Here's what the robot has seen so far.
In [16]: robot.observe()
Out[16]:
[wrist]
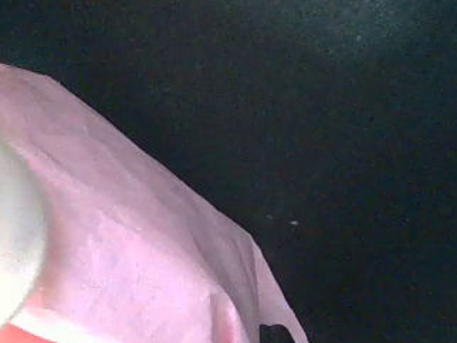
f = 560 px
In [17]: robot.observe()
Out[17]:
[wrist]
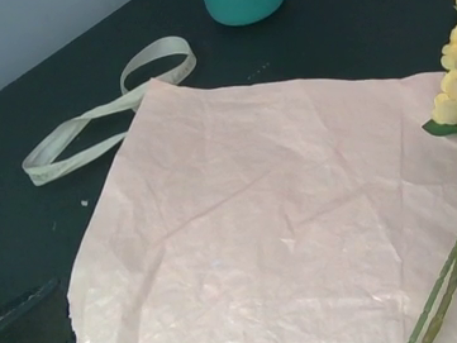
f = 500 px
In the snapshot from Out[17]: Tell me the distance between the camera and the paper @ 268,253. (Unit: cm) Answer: I'd say 40.9 centimetres.
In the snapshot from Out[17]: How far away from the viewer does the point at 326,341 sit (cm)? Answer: Its depth is about 36.0 centimetres.
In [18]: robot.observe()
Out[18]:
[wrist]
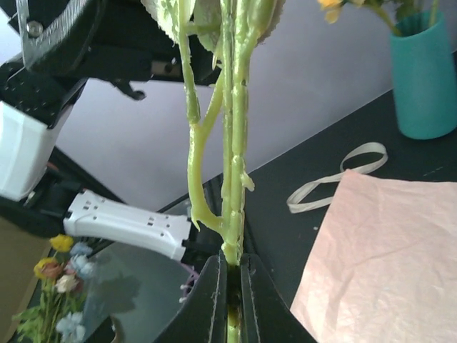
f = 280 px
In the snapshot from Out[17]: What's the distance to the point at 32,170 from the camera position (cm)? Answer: It's 52.8 centimetres away.
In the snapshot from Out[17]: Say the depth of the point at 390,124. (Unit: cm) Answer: The depth is 44.7 centimetres.
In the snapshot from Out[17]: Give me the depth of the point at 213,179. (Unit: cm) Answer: Maybe 46.7 centimetres.
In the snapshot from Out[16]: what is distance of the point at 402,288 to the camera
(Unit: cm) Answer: It's about 8.9 centimetres away.
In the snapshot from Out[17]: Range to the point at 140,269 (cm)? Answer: The depth is 43.0 centimetres.
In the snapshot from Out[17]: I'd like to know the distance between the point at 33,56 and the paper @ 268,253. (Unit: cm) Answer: Approximately 49.5 centimetres.
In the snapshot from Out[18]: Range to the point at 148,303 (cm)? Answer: Close to 62.5 centimetres.
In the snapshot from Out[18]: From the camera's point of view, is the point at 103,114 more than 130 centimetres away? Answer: no
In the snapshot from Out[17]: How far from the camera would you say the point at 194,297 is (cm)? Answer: Depth: 40.6 centimetres.
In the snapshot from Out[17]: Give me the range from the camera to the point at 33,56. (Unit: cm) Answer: Approximately 72.3 centimetres.
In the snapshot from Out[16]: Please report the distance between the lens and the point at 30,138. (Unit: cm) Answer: Roughly 8.3 centimetres from the viewpoint.
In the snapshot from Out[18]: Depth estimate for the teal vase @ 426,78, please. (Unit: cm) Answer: I'd estimate 44.4 centimetres.
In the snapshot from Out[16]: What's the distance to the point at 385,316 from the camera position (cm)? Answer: Close to 9.3 centimetres.
